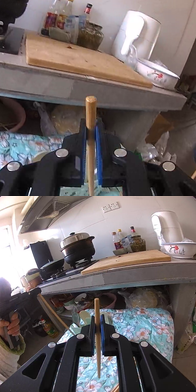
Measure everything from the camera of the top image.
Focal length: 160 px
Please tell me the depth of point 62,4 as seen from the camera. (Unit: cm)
71.6 cm
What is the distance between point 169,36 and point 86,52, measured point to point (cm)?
95.6 cm
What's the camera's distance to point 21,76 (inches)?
12.9 in
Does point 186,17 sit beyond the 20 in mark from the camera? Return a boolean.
True
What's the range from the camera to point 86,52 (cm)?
62.4 cm
